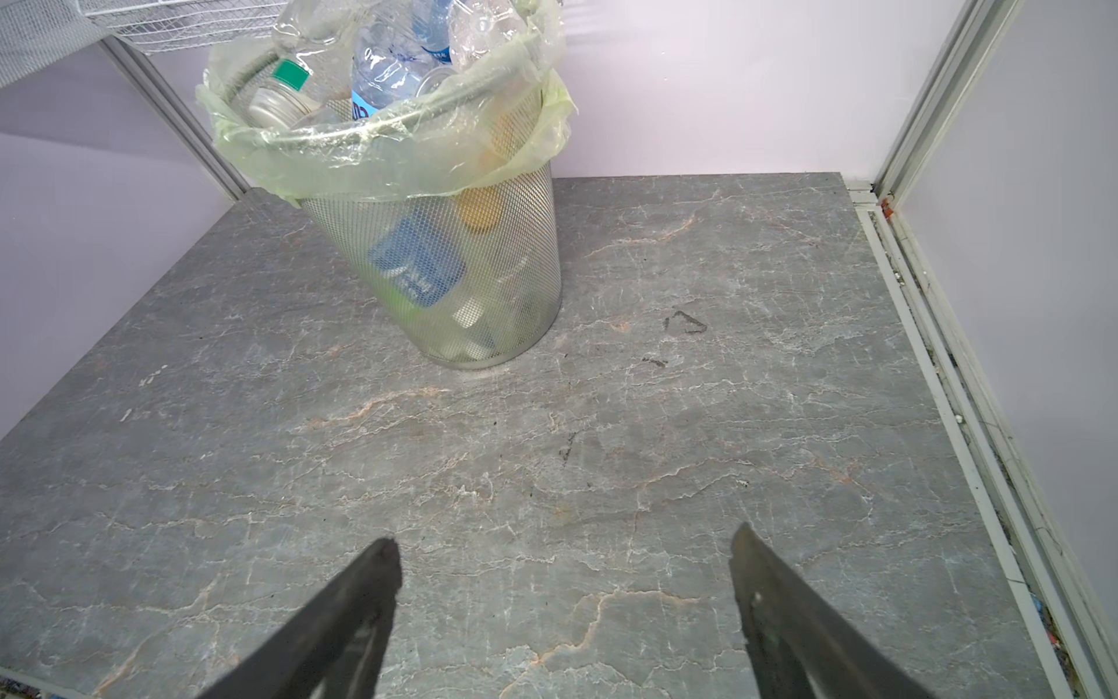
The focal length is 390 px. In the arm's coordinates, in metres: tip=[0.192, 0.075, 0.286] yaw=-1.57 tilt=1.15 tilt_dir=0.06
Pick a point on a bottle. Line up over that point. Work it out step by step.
Bottle: pixel (437, 30)
Spot straight below the gripper: (610, 638)
Error right in the picture: about -0.106 m
Error up in the picture: about 0.392 m
Picture right, in the arm's axes = (cos(yaw), sin(yaw)) = (cos(-1.57), sin(-1.57)) = (0.001, -1.000)
Picture up, in the arm's axes = (-sin(yaw), cos(yaw)) = (1.000, 0.001)
Move = error right * picture right + error up * picture up = -0.106 * (0.001, -1.000) + 0.392 * (1.000, 0.001) = (0.392, 0.106) m
Target = tip + move = (0.192, 0.075) + (0.392, 0.106) = (0.584, 0.181) m
Length of the move = sqrt(0.392^2 + 0.106^2) = 0.406 m
Lined up already (within 0.02 m)? 0.406 >= 0.02, so no
